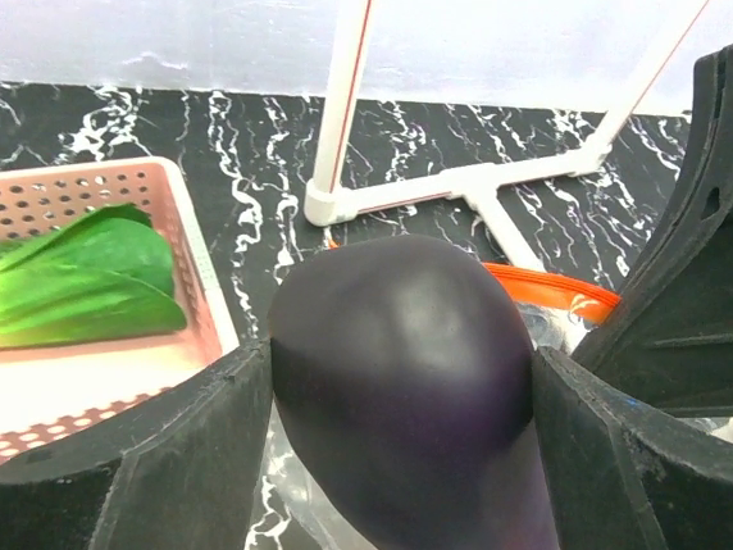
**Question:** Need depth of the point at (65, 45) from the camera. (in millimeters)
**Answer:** 602

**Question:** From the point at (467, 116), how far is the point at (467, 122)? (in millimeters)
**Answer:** 14

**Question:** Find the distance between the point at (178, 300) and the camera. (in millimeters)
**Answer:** 479

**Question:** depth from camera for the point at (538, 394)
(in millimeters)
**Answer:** 132

